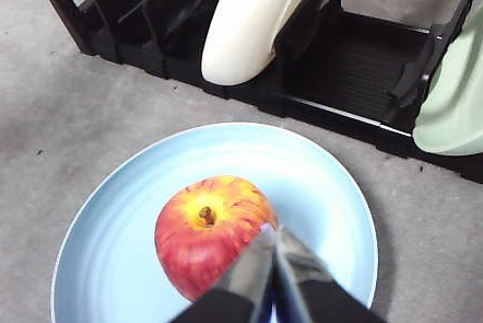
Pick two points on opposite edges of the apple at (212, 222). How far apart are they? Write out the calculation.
Actual size: about 6.4 cm
Opposite edges: (163, 267), (253, 185)
Size in pixels = sqrt((253 - 163)^2 + (267 - 185)^2) = 122 px
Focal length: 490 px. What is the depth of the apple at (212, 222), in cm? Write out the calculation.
Depth = focal length * actual size / size in pixels = 490 * 6.4 / 122 = 25.7 cm
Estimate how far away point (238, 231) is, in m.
0.25
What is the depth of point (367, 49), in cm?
41.3
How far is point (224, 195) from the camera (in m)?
0.27
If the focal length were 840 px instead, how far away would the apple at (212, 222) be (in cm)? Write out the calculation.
Depth = focal length * actual size / size in pixels = 840 * 6.4 / 122 = 44.1 cm
